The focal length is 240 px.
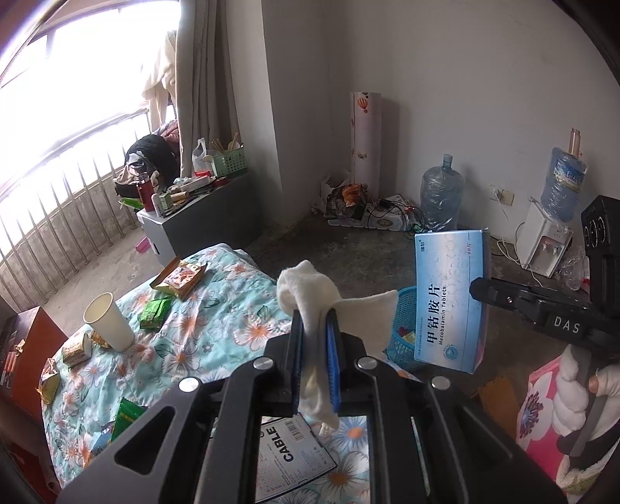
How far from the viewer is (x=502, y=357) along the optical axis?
0.654m

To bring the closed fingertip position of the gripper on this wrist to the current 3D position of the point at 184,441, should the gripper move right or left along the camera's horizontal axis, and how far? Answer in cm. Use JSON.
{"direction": "left", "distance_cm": 3.3}

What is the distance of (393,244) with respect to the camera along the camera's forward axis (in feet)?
4.081

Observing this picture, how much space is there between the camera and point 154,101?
52.53 inches

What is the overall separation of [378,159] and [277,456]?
4.756ft

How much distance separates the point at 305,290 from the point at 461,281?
0.145m

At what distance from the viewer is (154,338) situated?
1.008 feet

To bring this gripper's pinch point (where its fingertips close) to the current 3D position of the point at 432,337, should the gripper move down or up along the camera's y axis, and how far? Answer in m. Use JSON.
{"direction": "down", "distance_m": 0.041}

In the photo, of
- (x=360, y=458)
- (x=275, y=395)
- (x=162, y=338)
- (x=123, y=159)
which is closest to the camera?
(x=275, y=395)

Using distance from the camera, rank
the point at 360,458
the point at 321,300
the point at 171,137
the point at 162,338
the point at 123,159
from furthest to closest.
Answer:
the point at 123,159, the point at 171,137, the point at 162,338, the point at 360,458, the point at 321,300

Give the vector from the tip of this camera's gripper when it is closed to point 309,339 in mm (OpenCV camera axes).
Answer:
(0, 2, -24)

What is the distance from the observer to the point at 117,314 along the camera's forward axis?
0.276 meters

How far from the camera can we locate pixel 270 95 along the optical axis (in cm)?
94.8

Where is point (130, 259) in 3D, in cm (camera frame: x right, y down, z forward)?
(-129.7, -1.4, 136.4)

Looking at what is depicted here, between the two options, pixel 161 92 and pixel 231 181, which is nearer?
pixel 231 181

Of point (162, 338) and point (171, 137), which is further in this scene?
point (171, 137)

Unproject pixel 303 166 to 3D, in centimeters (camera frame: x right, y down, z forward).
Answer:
(-3.8, -57.3, 136.4)

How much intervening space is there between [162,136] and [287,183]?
948 millimetres

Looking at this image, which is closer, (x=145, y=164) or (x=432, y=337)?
(x=432, y=337)

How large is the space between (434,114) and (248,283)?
138.0 cm

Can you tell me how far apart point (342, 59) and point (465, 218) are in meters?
1.304

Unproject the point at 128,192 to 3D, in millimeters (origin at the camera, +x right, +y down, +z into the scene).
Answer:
(-1193, -448, 1187)

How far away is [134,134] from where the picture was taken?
4.661ft

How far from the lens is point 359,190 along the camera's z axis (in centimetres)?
128.4

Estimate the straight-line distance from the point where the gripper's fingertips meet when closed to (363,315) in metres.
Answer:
0.034

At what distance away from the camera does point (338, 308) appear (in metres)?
0.125

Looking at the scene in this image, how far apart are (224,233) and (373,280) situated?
75.5cm
